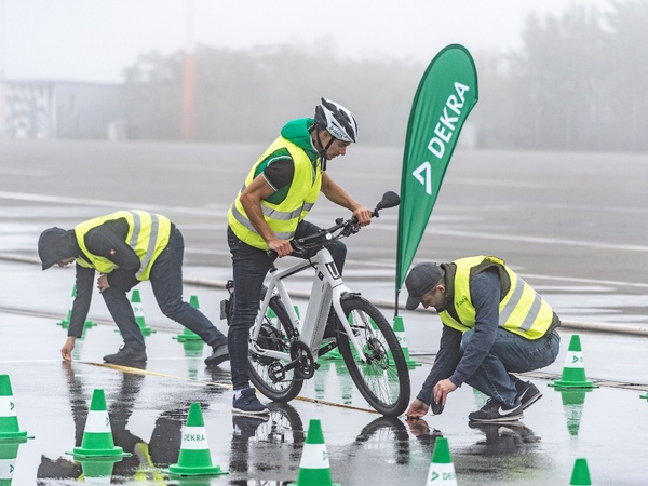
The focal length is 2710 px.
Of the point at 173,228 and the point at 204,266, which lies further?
the point at 204,266

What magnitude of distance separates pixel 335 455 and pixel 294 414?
2.36m

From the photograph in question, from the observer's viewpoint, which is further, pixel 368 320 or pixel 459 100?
pixel 459 100

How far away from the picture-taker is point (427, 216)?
59.4ft

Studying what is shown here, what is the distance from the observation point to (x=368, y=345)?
1489cm

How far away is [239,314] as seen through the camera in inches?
610

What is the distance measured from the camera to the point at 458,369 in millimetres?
14244

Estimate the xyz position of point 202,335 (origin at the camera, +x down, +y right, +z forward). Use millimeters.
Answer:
(651, -857, 19083)

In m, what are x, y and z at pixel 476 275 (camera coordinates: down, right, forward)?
(0.18, 0.81, 14.42)

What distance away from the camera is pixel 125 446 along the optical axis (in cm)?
1344

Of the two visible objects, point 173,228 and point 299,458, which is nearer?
point 299,458

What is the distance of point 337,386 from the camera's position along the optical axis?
1752cm

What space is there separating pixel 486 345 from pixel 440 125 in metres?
3.92

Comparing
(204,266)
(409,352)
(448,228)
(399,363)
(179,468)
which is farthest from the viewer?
(448,228)

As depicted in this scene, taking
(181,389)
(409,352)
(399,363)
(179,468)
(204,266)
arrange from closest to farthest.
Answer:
1. (179,468)
2. (399,363)
3. (181,389)
4. (409,352)
5. (204,266)

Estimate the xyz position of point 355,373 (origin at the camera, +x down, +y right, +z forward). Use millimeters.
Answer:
(730, 179, 15183)

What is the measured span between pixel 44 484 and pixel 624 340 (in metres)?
10.3

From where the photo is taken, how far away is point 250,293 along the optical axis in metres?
15.4

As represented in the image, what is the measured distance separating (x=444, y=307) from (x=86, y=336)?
8000 mm

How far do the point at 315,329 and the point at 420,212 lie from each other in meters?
2.82

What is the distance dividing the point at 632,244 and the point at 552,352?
28.4 m

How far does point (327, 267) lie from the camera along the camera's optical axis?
15.3m

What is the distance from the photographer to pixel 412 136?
59.0 ft
